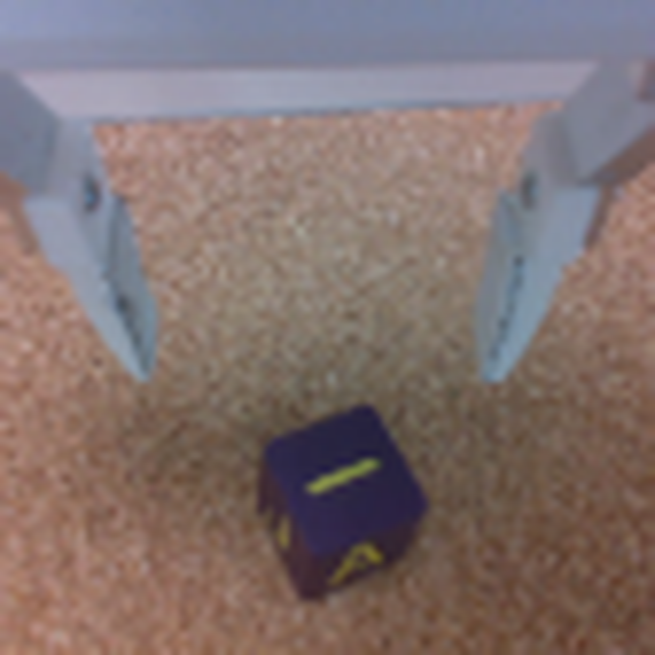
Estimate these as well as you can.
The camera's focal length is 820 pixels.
purple block visible: Yes.
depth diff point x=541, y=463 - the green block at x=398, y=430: Not found.
